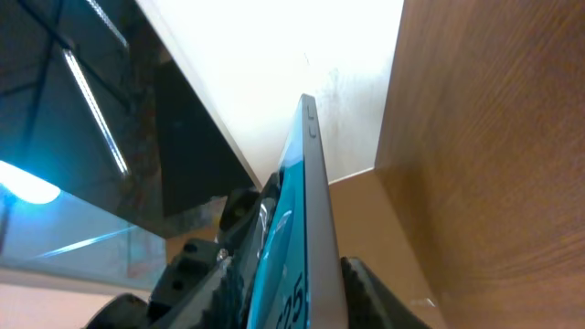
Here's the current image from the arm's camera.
Depth-wise, of pixel [245, 133] and pixel [271, 21], the nearer is pixel [271, 21].
The actual distance between pixel [36, 72] and pixel [505, 29] is close to 1.158 m.
A string stretched from pixel [245, 133] to pixel [367, 81] would measure 0.288 m.
Pixel [505, 29] sits 0.302 m from the camera.
The additional distance from the camera to pixel [36, 72], beyond pixel [411, 108], is 0.319 m.
As far as I can tell, pixel [367, 81] is 0.622 m from the camera.
